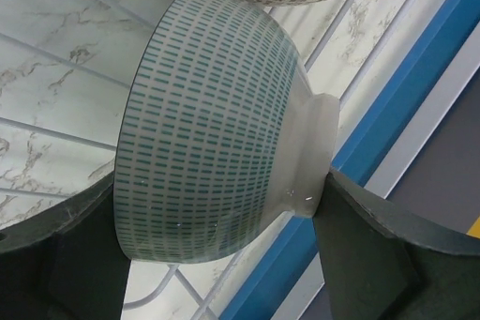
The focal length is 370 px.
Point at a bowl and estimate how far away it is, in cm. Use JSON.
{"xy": [227, 139], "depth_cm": 10.7}
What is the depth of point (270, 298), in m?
0.087
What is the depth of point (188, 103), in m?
0.103
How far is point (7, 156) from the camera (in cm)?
17.3
